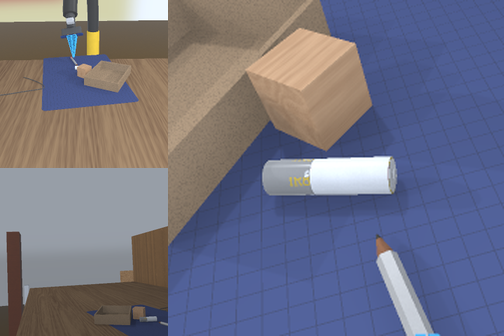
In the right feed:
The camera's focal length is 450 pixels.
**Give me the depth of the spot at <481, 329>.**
I'd estimate 0.164 metres.

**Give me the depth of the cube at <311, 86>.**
I'd estimate 0.230 metres.

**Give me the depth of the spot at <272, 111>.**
I'd estimate 0.266 metres.

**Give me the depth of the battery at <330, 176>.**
I'd estimate 0.219 metres.

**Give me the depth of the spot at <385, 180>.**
I'd estimate 0.210 metres.

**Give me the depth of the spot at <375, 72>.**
I'd estimate 0.294 metres.

